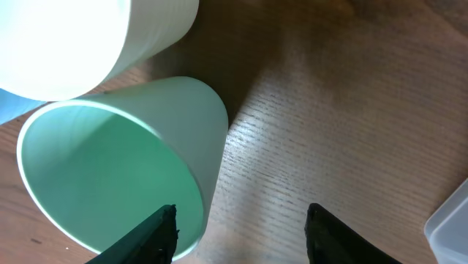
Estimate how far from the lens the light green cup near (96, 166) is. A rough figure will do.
Approx. 123 millimeters.
